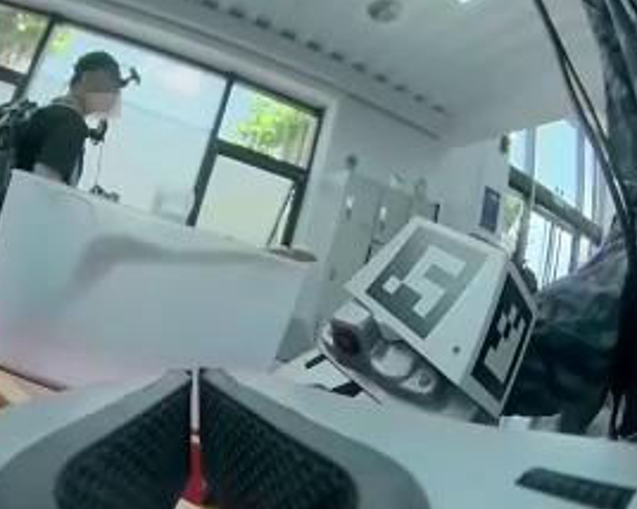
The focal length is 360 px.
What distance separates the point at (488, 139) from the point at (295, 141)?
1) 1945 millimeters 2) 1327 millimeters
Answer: 1
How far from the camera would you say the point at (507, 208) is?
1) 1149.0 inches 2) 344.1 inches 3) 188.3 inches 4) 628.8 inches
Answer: 3
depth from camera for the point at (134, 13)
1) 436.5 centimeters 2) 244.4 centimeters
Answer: 2
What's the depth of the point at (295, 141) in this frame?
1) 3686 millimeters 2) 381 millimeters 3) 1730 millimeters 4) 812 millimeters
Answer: 1
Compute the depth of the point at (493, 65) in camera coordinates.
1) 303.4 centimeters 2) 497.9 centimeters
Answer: 1
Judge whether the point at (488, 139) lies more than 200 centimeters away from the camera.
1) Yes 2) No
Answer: 1
